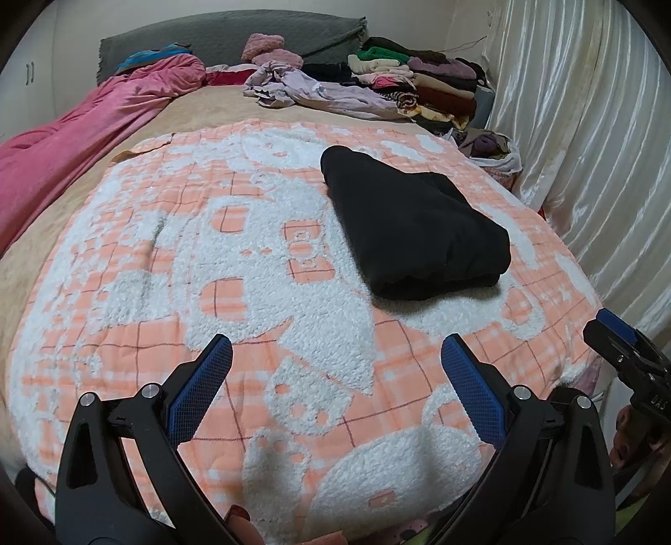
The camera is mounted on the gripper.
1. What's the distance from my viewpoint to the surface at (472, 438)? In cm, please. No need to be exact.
16
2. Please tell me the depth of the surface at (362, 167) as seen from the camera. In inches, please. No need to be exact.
13
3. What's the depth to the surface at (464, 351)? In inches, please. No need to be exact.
4
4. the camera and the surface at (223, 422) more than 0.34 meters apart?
No.
